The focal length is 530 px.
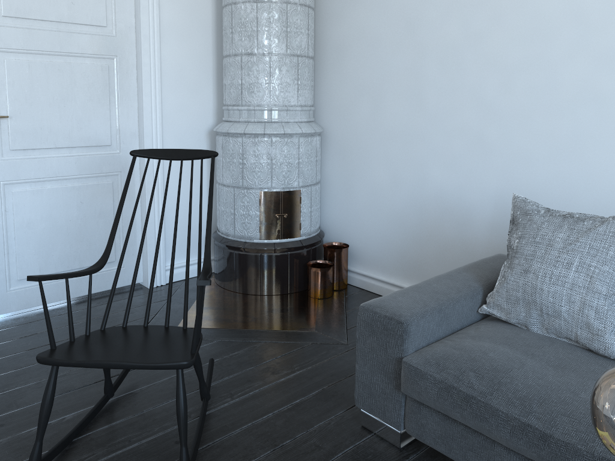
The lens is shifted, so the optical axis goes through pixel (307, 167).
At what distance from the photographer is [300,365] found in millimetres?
2460

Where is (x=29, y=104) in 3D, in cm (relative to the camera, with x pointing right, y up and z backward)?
(-155, 35, -295)

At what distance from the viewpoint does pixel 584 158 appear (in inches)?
95.1

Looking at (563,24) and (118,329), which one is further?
(563,24)

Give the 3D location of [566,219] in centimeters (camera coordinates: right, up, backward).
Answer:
(97, -19, -198)

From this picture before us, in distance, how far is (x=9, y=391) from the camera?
2.22m

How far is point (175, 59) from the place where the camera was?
11.3ft

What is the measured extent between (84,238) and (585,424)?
2.78m

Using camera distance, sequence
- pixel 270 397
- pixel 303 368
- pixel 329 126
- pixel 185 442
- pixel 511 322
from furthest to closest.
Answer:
pixel 329 126 > pixel 303 368 > pixel 270 397 > pixel 511 322 > pixel 185 442

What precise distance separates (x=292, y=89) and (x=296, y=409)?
1.89m

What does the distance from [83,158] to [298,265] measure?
4.83 ft

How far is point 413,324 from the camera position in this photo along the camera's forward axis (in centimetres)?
181

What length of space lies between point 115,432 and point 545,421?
1.48 m

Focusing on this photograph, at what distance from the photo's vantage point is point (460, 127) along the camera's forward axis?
2.87 metres

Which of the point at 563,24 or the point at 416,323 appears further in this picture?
the point at 563,24

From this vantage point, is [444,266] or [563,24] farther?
[444,266]

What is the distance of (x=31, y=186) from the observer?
118 inches

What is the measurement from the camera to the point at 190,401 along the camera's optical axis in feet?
7.06

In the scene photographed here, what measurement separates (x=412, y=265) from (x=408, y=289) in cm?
113

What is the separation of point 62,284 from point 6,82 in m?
1.21

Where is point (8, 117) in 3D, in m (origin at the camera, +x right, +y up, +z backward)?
(-1.61, 0.27, -2.84)

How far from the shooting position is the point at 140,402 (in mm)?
2143

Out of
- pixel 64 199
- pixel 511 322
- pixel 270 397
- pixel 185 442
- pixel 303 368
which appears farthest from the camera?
pixel 64 199
